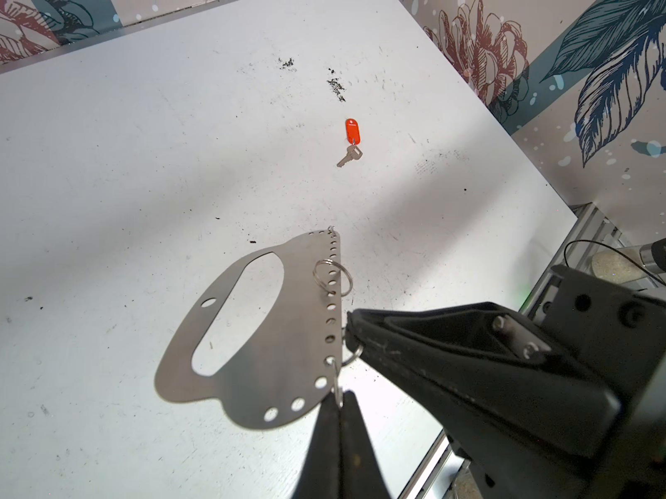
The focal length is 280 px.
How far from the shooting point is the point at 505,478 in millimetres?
90

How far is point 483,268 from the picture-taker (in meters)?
0.485

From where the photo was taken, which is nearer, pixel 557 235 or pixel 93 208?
pixel 93 208

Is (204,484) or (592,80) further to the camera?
(592,80)

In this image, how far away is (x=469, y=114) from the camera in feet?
1.892

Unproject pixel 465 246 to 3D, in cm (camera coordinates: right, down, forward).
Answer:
(23.1, -0.6, 48.6)

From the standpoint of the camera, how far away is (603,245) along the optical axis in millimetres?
579

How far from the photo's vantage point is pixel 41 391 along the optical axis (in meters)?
0.293

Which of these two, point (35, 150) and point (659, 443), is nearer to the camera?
point (659, 443)

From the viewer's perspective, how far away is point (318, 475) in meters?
0.063

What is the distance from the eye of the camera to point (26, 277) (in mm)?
313

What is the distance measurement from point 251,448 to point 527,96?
77.2cm

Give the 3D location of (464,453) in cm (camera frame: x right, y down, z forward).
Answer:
(6.4, 9.3, 13.8)

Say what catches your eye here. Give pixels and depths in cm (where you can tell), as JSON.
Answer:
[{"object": "red-tagged key", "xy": [351, 139], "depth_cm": 47.6}, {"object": "table", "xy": [90, 215], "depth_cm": 34.5}, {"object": "split ring", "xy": [349, 361]}, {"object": "keyring", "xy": [346, 272]}]

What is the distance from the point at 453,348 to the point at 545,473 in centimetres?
4.1

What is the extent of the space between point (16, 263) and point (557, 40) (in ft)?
2.842

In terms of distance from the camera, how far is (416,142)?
0.517 meters

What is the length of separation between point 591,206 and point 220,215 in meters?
0.760
